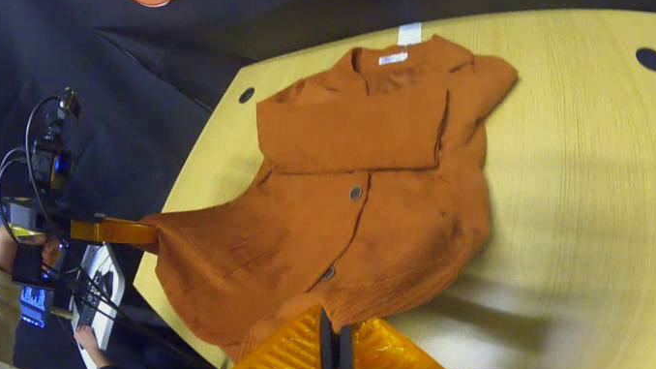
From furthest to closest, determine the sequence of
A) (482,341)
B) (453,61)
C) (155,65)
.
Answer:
(155,65) → (453,61) → (482,341)

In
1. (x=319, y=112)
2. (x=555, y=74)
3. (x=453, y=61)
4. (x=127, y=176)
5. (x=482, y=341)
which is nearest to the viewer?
(x=482, y=341)

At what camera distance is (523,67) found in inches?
13.85

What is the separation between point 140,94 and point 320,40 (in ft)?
2.15

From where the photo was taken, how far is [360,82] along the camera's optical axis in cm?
50.8

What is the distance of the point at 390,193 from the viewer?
372mm

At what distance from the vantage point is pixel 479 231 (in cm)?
28.7

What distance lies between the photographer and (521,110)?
331 millimetres

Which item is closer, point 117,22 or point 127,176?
point 117,22

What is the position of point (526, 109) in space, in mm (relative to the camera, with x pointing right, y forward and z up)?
(253, 326, 104)

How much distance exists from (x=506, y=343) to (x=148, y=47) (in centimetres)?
104.3

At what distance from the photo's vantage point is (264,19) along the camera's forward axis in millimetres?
576

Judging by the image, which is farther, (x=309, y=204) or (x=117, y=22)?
(x=117, y=22)

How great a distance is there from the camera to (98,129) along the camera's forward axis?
2.951ft

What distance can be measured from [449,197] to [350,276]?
15.3 centimetres

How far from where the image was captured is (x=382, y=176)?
39.1 cm

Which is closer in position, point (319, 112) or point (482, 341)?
point (482, 341)

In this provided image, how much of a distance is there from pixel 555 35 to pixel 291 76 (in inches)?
22.40

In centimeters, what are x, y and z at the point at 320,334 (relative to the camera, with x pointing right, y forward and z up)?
(-0.3, 11.3, -6.9)

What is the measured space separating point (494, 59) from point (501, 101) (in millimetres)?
75

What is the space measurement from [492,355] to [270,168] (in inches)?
18.09

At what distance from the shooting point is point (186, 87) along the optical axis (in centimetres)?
91.7

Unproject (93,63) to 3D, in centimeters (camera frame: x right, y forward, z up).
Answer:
(-72.0, 67.3, 39.9)
